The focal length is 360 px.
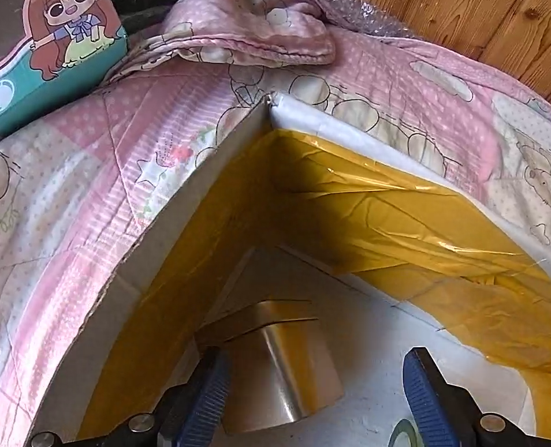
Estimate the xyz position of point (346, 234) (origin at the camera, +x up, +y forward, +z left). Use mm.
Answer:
(-5, 157, -32)

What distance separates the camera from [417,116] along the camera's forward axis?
277mm

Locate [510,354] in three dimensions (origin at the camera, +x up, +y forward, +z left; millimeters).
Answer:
(-76, 167, -139)

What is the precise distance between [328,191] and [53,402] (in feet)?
0.384

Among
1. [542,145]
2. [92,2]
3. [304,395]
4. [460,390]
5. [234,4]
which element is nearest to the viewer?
[460,390]

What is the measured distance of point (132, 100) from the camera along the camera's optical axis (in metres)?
0.237

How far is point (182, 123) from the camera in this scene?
0.254 metres

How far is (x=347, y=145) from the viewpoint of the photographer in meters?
0.108

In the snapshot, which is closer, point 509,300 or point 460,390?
point 460,390

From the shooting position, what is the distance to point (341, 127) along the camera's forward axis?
0.107m

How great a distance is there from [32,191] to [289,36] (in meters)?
0.222

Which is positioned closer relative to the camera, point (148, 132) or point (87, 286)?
point (87, 286)

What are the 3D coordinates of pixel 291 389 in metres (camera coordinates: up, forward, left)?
(-0.068, 0.135, -0.005)

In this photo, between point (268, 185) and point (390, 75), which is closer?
point (268, 185)

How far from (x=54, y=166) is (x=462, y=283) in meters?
0.256

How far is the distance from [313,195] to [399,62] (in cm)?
25.0

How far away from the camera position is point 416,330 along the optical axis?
7.86 inches

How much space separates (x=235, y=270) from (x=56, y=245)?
0.127 metres

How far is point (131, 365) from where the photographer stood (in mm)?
113

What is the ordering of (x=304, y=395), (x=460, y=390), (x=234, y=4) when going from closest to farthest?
(x=460, y=390)
(x=304, y=395)
(x=234, y=4)

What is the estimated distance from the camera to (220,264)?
15.8 centimetres

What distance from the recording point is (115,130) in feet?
0.763

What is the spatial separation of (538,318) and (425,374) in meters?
0.081
